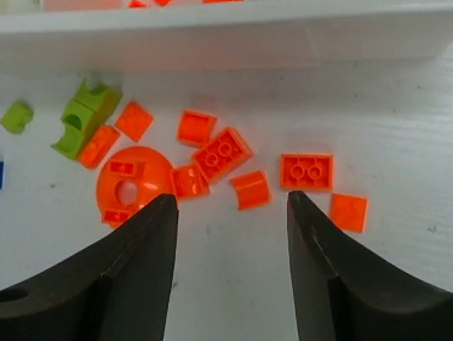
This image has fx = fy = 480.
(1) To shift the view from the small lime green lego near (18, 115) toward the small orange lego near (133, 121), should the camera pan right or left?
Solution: Right.
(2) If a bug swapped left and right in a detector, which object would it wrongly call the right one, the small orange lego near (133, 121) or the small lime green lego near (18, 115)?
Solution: The small lime green lego.
